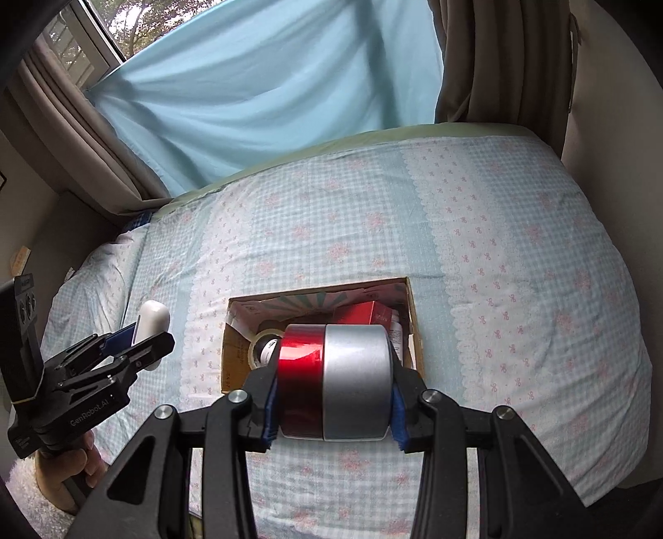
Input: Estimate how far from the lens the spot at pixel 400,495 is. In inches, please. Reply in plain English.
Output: I'd estimate 11.5 inches.
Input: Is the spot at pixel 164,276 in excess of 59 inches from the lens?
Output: Nope.
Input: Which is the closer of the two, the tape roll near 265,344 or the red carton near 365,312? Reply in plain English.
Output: The red carton is nearer the lens.
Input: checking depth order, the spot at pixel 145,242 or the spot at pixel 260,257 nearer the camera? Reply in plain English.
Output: Should be the spot at pixel 260,257.
